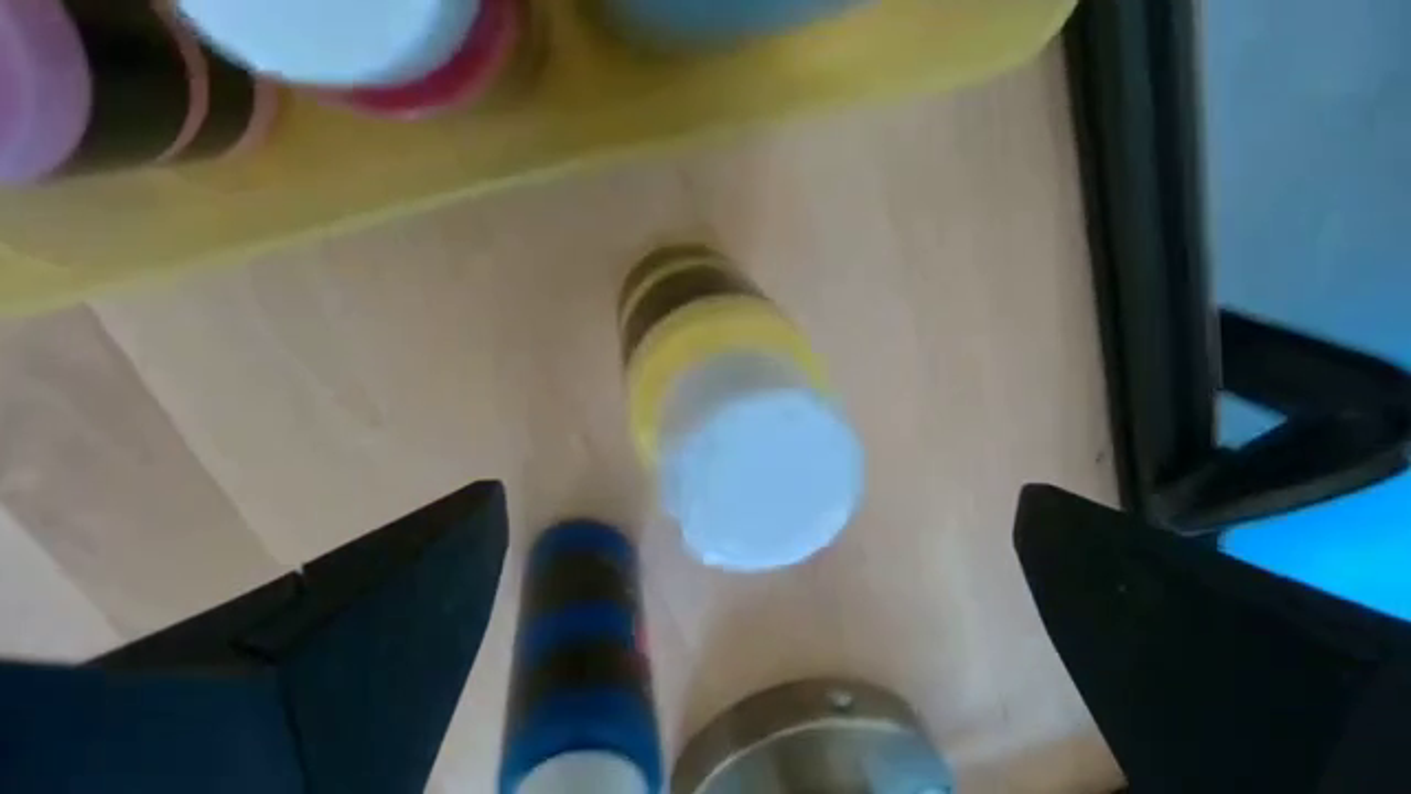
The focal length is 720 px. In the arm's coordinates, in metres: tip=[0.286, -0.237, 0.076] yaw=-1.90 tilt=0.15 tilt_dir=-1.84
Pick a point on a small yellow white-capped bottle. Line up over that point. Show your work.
Small yellow white-capped bottle: at (746, 451)
Where the gripper would land: (771, 514)
Gap right in the image ≈ -0.006 m
Gap up in the image ≈ 0.016 m
Image right, in the arm's axes = (cos(yaw), sin(yaw)) = (cos(-1.90), sin(-1.90)) = (-0.323, -0.946)
Image up, in the arm's axes = (-sin(yaw), cos(yaw)) = (0.946, -0.323)
Move = gap right × image right + gap up × image up = -0.006 × (-0.323, -0.946) + 0.016 × (0.946, -0.323) = (0.017, 0.001) m
Goal = tip + move = (0.286, -0.237) + (0.017, 0.001) = (0.303, -0.236) m
Length of the move = √(0.017² + 0.001²) = 0.017 m
Already lined up (within 0.02 m)? 0.017 < 0.02, so yes
